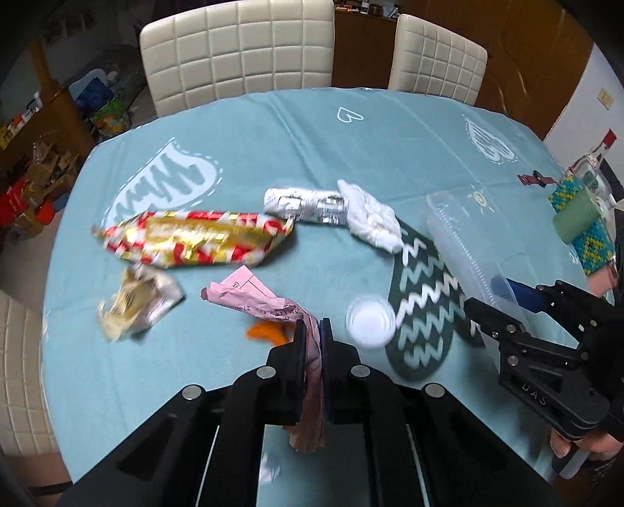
**Question:** Does the foil roll measure over 0.01 metres across?
[a] No [b] Yes
**Answer:** [b]

**Question:** I'm trying to figure out the layout here. Is the white lid on the left or the right of the crumpled pink paper slip in the photo?
[a] right [b] left
**Answer:** [a]

**Question:** Which horizontal direction does the foil roll take toward the crumpled gold wrapper in this image, right or left?
[a] right [b] left
**Answer:** [b]

**Question:** If the white tissue wad were slid to the orange scrap, which way would it move in the image, down or up?
[a] up [b] down
**Answer:** [b]

**Question:** To reach the white tissue wad, does the crumpled gold wrapper need to go left or right, judging by the image?
[a] right [b] left
**Answer:** [a]

**Question:** When the white lid is moved to the orange scrap, does it go right or left in the photo?
[a] left [b] right
**Answer:** [a]

**Question:** Can you tell whether the foil roll is farther from the camera or closer to it than the crumpled pink paper slip?
[a] closer [b] farther
**Answer:** [b]

